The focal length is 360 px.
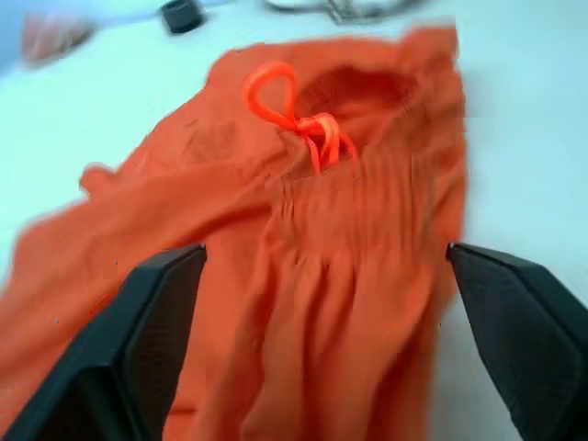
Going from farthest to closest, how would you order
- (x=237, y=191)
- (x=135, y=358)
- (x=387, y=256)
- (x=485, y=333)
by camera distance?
(x=237, y=191)
(x=387, y=256)
(x=485, y=333)
(x=135, y=358)

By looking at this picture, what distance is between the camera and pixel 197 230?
0.187m

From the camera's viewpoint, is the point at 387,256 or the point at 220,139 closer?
the point at 387,256

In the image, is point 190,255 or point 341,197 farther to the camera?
point 341,197

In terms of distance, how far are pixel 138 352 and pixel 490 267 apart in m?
0.077

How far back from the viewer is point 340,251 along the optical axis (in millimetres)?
131

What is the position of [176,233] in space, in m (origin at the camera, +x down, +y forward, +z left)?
(0.008, 0.193, 0.061)

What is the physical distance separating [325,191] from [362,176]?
16 mm

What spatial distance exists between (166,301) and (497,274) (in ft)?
0.240

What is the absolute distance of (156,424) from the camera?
68mm

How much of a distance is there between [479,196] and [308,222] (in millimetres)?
111

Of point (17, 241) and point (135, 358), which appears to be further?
point (17, 241)

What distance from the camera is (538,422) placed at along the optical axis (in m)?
0.066

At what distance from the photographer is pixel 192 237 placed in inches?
7.36

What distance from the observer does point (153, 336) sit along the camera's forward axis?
2.64 inches

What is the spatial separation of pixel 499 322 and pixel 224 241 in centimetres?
12.5

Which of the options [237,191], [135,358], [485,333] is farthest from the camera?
[237,191]

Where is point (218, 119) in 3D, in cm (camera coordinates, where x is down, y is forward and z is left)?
(-8.0, 28.5, 5.7)

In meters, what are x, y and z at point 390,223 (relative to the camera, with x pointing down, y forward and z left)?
(0.001, 0.134, -0.038)

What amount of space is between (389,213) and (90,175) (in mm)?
264

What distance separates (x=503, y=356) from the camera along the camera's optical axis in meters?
0.077

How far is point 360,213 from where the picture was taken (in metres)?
0.136

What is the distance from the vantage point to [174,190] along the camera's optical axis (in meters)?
0.224
